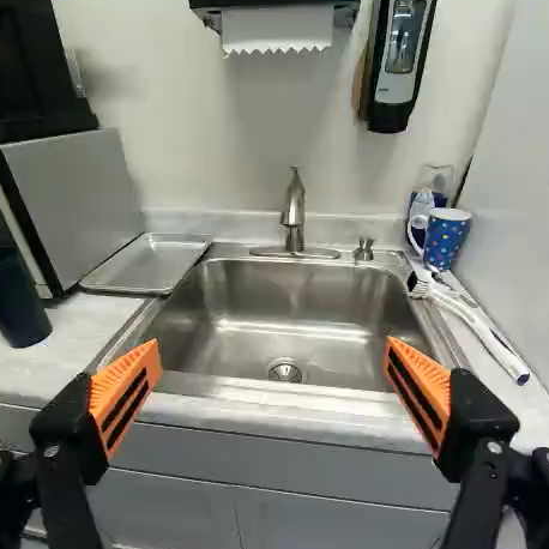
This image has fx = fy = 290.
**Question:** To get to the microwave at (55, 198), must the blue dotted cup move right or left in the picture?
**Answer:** left

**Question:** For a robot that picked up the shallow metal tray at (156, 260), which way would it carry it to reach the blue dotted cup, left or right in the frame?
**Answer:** right

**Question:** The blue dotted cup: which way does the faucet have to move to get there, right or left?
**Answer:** right

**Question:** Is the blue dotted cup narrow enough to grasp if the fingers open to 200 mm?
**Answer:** yes

